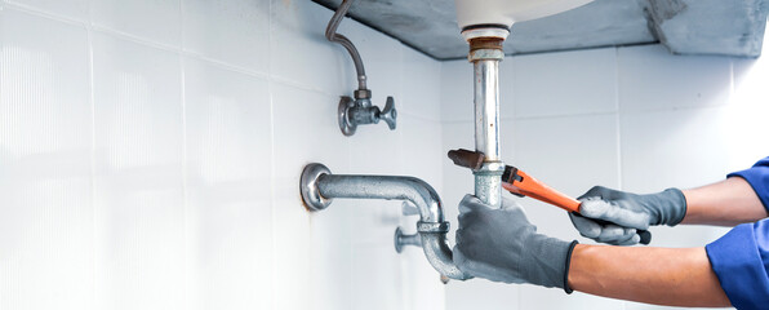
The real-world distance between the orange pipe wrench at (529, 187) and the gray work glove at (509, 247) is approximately 10.1 centimeters.
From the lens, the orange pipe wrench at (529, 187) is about 122.2 centimeters away.
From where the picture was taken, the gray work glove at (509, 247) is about 114.9 centimeters away.
